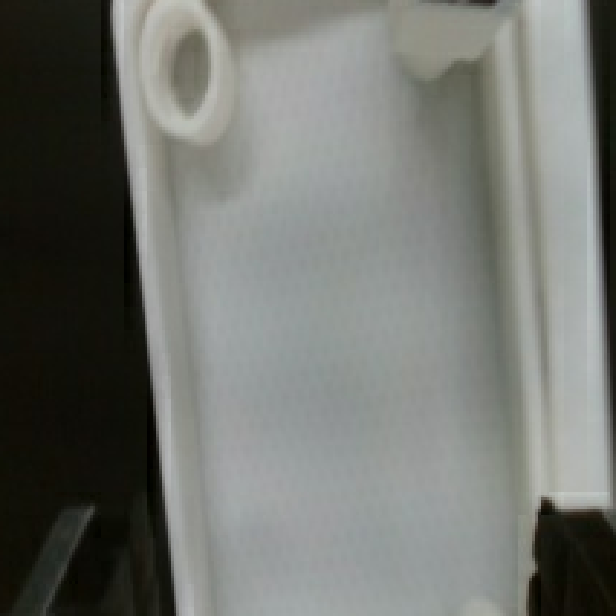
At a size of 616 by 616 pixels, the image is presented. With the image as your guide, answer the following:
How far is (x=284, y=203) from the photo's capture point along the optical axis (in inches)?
8.07

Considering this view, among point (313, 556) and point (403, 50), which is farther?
point (313, 556)

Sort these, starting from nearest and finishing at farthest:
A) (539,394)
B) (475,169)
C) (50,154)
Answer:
1. (539,394)
2. (475,169)
3. (50,154)

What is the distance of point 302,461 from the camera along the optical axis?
211mm

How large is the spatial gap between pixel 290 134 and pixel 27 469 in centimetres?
15.9

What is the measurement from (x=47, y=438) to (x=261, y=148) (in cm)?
13.2

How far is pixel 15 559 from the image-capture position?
231mm

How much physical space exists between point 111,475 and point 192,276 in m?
0.07

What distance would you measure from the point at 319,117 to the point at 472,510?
0.12 m

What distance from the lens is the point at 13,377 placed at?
0.23 meters

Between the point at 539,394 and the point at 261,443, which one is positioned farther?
the point at 261,443

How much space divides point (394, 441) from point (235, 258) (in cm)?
8.6

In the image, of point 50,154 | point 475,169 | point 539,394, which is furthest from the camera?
point 50,154

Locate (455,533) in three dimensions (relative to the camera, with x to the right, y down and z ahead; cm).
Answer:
(6.6, 5.7, 20.5)

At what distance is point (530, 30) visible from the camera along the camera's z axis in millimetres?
170

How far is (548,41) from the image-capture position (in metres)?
0.17

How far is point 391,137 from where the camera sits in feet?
0.65

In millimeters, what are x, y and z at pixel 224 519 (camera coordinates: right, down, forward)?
(-39, 56, 216)

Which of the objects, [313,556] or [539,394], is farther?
[313,556]

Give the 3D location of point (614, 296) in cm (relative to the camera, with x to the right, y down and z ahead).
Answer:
(13.1, -0.3, 19.4)

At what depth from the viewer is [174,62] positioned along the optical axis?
20.4cm

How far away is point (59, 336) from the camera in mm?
221

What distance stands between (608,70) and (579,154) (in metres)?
0.04
